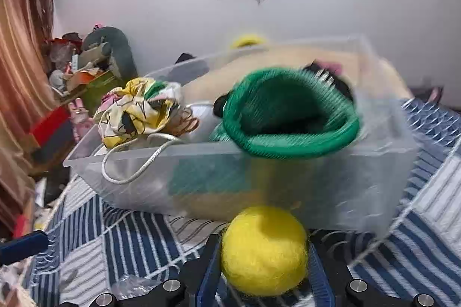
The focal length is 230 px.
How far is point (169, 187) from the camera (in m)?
0.131
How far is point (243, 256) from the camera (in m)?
0.100
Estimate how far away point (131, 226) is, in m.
0.179
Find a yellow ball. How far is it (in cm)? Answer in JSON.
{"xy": [264, 251], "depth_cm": 10.0}
